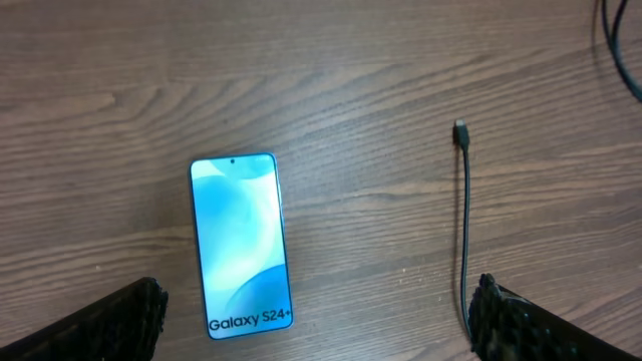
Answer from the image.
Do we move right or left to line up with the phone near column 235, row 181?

Left

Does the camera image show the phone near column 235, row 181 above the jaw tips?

Yes

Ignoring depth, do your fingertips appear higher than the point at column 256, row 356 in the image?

Yes

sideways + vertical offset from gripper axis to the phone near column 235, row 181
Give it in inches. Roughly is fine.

Left by 3 inches / down by 2 inches

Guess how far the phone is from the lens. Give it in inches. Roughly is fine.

11 inches

